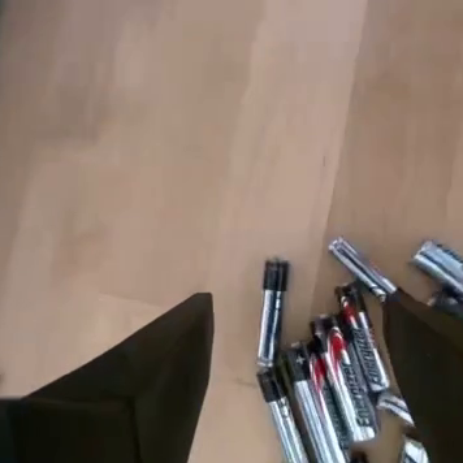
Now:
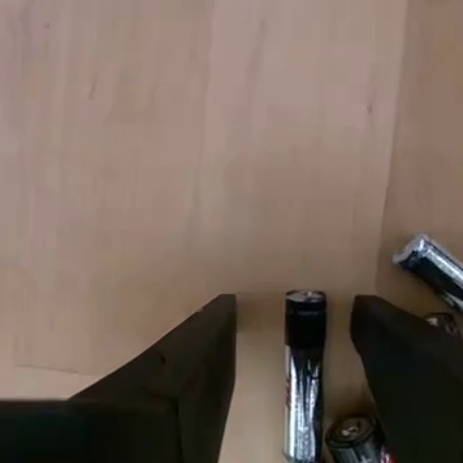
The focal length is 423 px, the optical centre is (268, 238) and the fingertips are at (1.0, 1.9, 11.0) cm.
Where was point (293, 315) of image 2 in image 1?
[267, 270]
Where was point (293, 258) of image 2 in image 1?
[273, 240]
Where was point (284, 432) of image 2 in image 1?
[257, 343]
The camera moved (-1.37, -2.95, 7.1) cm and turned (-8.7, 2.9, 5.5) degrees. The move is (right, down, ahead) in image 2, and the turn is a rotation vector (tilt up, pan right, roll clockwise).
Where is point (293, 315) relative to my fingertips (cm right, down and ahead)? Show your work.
Same point in image 1: (267, 270)
Lens distortion: small
Without the rotation = (267, 270) rotated by (8.7, -2.9, -5.5) degrees = (246, 207)
Shift in y = 207 - 315 = -108 px
Pixels from centre = 207 - 238 = -31 px
Depth = (focal length * move down - pixels from centre * move ahead) / shift = (423 * (-2.95) - (-31) * 7.1) / (-108) = (-1247.85 - (-220.1)) / (-108) = -1027.75 / (-108) = 9.5 cm
Right of the camera = (x - centre x) * depth / focal length = (293 - 268) * 9.5 / 423 = 0.6 cm
Down from the camera = (y - centre y) * depth / focal length = (315 - 238) * 9.5 / 423 = 1.7 cm
From the fingertips = (right, down, depth) - fingertips = (0.6, 1.7, 9.5) - (1.0, 1.9, 11.0) = (-0.4, -0.2, -1.5) cm
Between the fingers? yes
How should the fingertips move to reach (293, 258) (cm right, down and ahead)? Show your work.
Same point in image 1: (273, 240)
Lens distortion: small
Without the rotation = (273, 240) rotated by (8.7, -2.9, -5.5) degrees = (249, 176)
Shift in y = 176 - 258 = -82 px
Pixels from centre = 176 - 238 = -62 px
Depth = (focal length * move down - pixels from centre * move ahead) / shift = (423 * (-2.95) - (-62) * 7.1) / (-82) = (-1247.85 - (-440.2)) / (-82) = -807.65 / (-82) = 9.8 cm
Right of the camera = (x - centre x) * depth / focal length = (293 - 268) * 9.8 / 423 = 0.6 cm
Down from the camera = (y - centre y) * depth / focal length = (258 - 238) * 9.8 / 423 = 0.5 cm
From the fingertips = (right, down, depth) - fingertips = (0.6, 0.5, 9.8) - (1.0, 1.9, 11.0) = (-0.4, -1.4, -1.2) cm
Between the fingers? maybe
